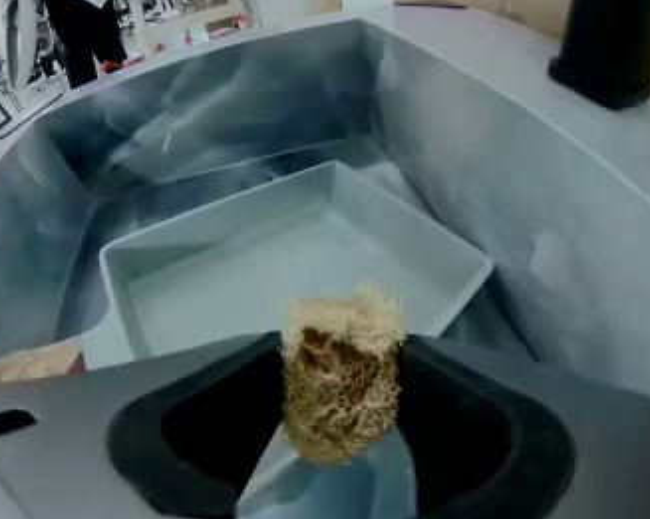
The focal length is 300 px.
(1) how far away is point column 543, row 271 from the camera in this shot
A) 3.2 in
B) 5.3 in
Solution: B) 5.3 in
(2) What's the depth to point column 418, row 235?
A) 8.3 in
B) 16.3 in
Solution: A) 8.3 in
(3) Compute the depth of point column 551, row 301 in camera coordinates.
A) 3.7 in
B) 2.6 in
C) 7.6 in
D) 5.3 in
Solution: D) 5.3 in
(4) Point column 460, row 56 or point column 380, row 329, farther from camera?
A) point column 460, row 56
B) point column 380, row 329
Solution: A) point column 460, row 56
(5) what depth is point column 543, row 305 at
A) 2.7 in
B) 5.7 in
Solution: B) 5.7 in
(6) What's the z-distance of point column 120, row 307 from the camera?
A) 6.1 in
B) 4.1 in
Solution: A) 6.1 in
